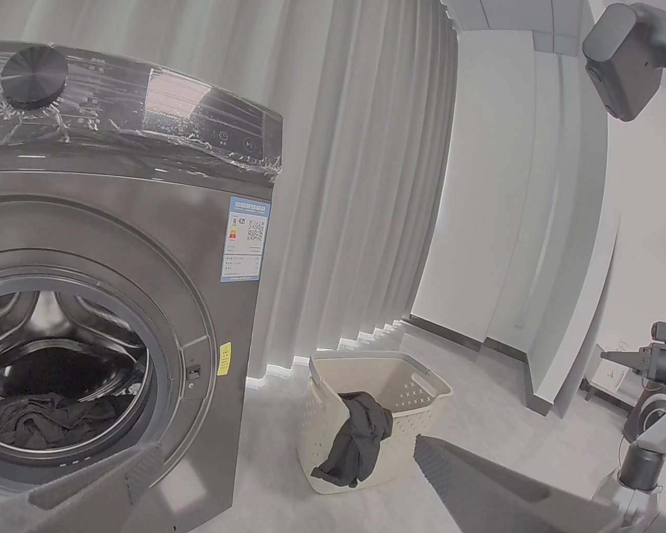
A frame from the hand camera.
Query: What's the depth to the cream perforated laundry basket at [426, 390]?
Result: about 76.5 cm
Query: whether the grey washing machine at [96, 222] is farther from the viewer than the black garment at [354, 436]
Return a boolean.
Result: false
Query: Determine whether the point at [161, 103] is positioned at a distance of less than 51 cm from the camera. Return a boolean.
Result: true
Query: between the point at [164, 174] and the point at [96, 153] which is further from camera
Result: the point at [164, 174]
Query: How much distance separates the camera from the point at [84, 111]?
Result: about 15.6 cm
